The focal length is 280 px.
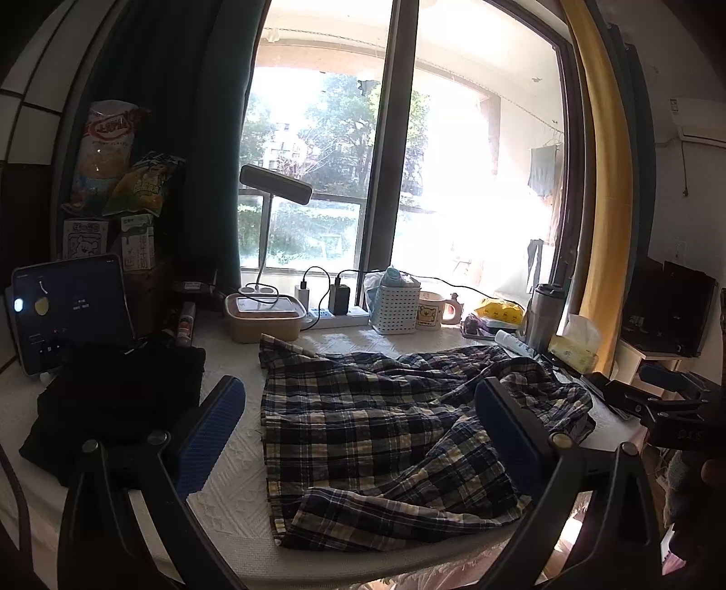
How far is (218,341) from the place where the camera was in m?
0.499

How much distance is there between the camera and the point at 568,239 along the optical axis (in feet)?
3.006

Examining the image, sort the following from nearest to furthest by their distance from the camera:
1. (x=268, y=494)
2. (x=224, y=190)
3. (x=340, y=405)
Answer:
(x=268, y=494)
(x=340, y=405)
(x=224, y=190)

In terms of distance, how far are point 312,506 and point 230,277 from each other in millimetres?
527

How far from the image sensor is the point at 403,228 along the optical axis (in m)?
2.200

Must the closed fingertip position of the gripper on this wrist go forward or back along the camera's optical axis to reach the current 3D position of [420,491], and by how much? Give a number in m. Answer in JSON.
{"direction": "forward", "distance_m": 0.087}

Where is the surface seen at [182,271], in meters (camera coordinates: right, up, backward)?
(-0.381, 0.062, -0.510)

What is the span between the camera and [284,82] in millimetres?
604

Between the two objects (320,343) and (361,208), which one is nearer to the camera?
(320,343)

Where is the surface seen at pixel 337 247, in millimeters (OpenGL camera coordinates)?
(-67, 159, -824)

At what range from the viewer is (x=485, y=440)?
0.264m

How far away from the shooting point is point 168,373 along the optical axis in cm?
32.3

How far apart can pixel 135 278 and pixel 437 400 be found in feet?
1.868

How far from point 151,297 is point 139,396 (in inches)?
9.17

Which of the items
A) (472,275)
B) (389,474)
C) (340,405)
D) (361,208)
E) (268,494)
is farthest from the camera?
(472,275)

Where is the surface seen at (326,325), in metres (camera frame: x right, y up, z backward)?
(-0.078, -0.059, -0.649)

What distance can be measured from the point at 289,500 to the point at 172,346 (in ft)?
1.084

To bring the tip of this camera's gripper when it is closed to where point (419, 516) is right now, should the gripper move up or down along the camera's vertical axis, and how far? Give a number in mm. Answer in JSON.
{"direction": "down", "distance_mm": 151}

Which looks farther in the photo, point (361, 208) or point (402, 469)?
point (361, 208)

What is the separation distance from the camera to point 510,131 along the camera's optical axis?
1528 mm

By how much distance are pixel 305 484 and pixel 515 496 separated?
0.726ft

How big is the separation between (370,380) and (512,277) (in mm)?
2036

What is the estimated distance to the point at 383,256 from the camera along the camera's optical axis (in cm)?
75.0

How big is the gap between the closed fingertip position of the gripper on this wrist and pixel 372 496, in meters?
0.156

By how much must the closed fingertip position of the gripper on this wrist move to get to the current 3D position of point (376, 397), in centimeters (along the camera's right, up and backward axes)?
(2.5, -11.2, -27.4)

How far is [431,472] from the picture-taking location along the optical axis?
23.3cm

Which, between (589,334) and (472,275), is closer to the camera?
(589,334)
